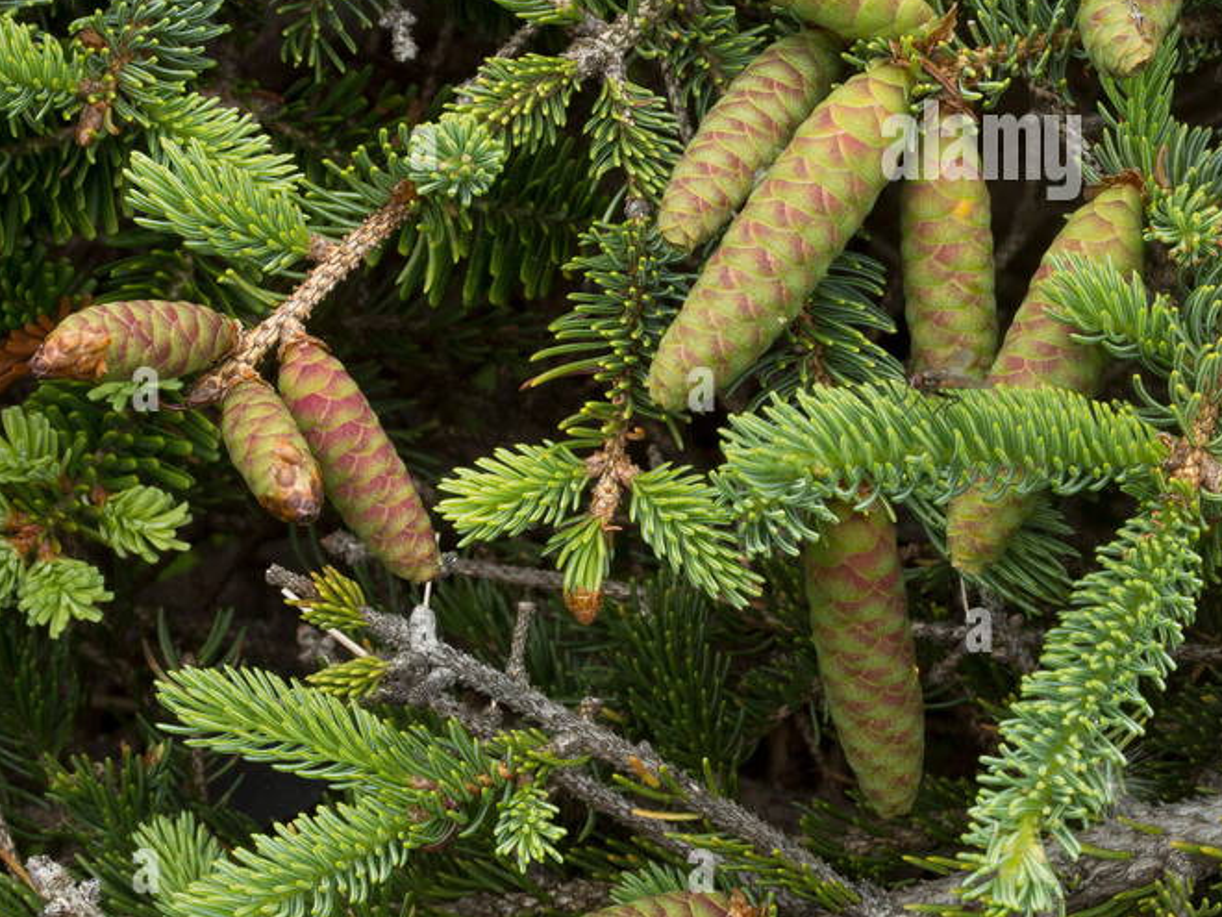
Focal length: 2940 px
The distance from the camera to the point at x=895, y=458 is 12.5 in.
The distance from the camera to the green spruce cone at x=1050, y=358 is 12.9 in.
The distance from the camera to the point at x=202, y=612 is 16.7 in.
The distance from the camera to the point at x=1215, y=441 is 12.8 in.
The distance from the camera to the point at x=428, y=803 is 13.2 in.
